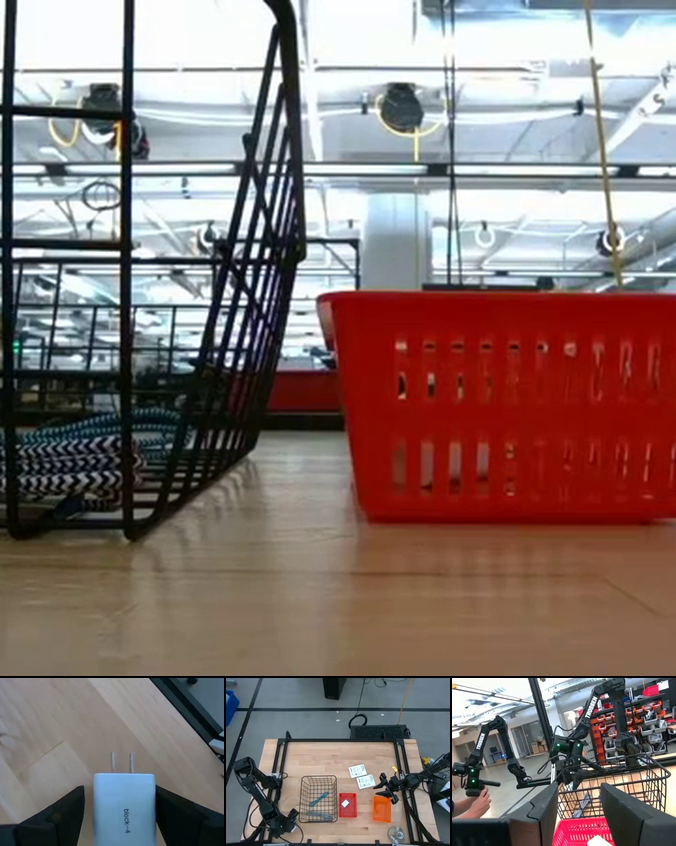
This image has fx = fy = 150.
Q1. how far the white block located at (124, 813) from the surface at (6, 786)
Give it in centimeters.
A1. 8.9 cm

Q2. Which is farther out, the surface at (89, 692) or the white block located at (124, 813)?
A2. The surface at (89, 692)

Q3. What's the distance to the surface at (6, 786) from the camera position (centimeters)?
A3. 10.7 cm

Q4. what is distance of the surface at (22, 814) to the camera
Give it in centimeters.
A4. 10.5 cm

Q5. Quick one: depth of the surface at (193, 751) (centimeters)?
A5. 12.5 cm

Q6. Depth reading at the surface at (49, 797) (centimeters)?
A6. 10.9 cm

